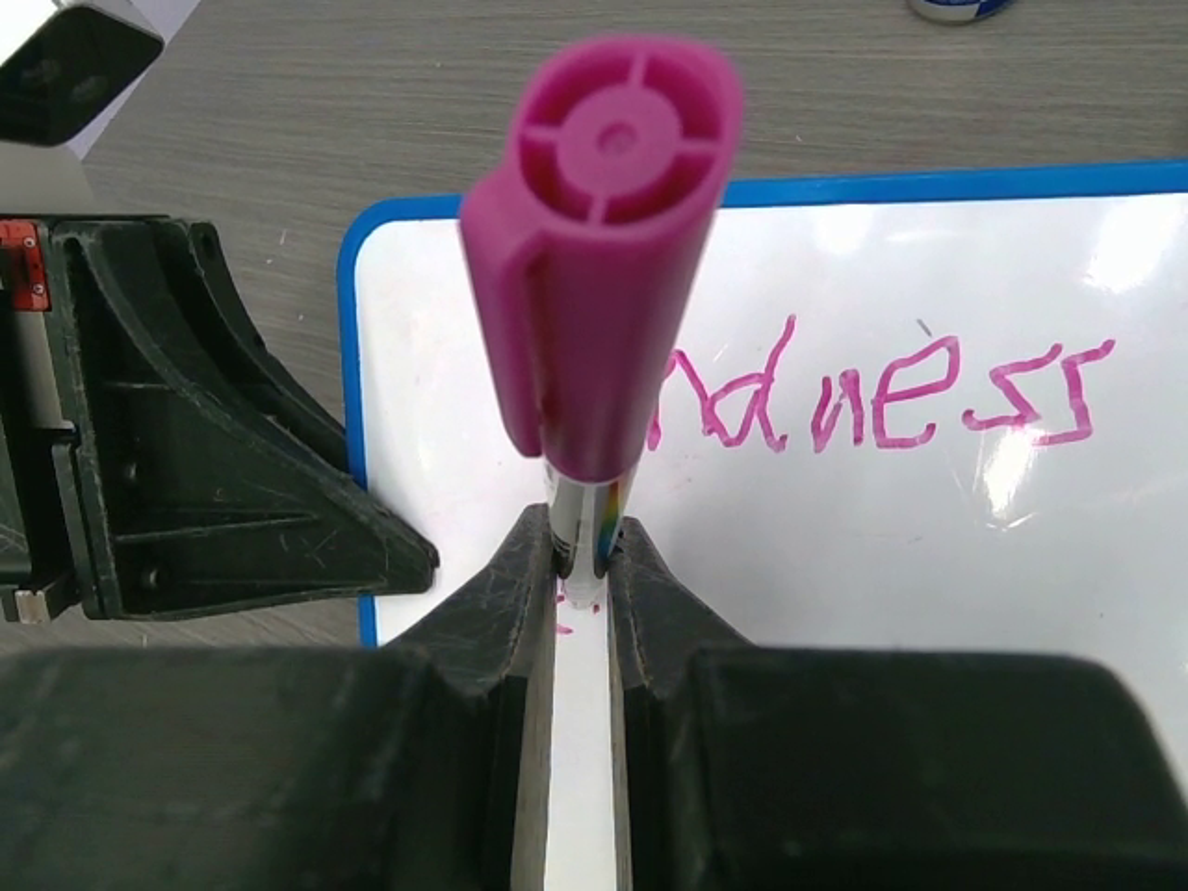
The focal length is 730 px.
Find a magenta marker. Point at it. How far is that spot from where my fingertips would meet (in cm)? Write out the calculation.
Where the fingertips would meet: at (582, 533), depth ~ 14.9 cm
Magenta marker: at (587, 227), depth ~ 4.4 cm
Ahead = object depth - fingertip depth = 4.4 - 14.9 = -10.5 cm
Right of the fingertips ~ 0.2 cm
Down from the fingertips ~ -3.1 cm
Straight-line distance = sqrt(ahead**2 + right**2 + down**2) = sqrt((-10.5)**2 + 0.2**2 + (-3.1)**2) = 10.9 cm
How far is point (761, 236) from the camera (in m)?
0.16
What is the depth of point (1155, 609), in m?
0.14
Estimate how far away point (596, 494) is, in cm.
8.3
